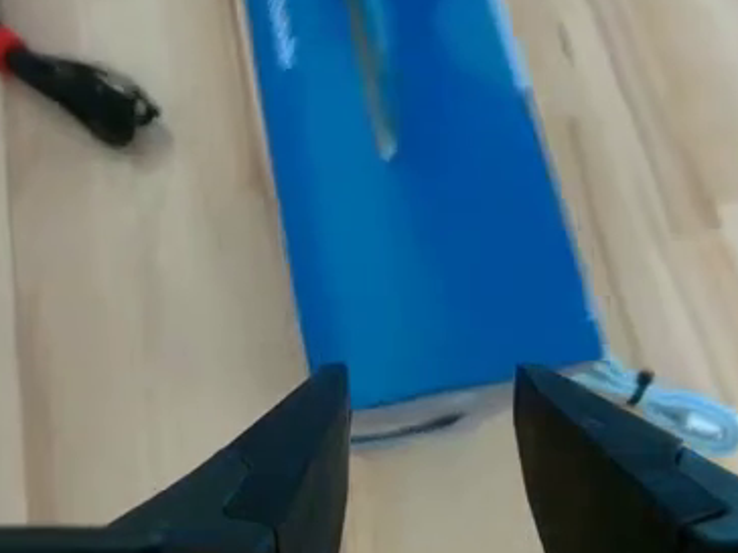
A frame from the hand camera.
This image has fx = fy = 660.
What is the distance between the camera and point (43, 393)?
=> Approx. 13 in.
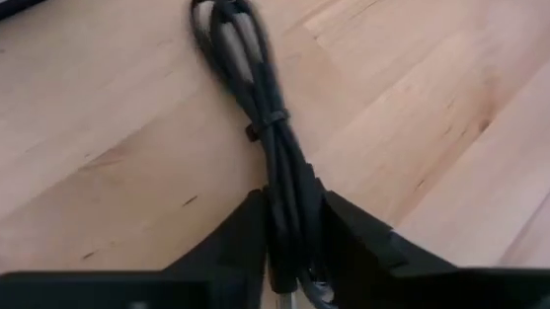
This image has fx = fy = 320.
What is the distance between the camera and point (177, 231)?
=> Approx. 4 in.
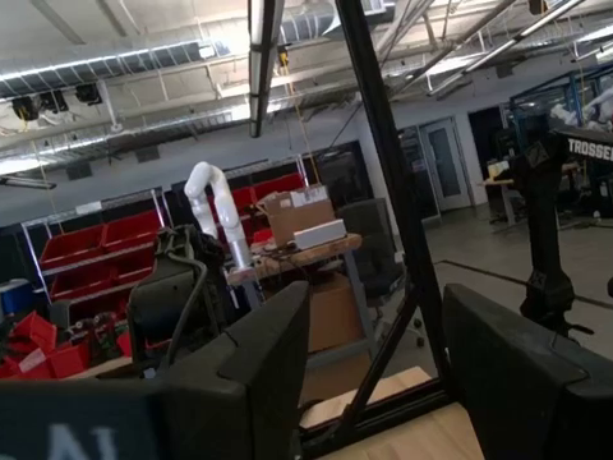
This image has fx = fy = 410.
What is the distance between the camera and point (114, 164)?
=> Approx. 208 in.
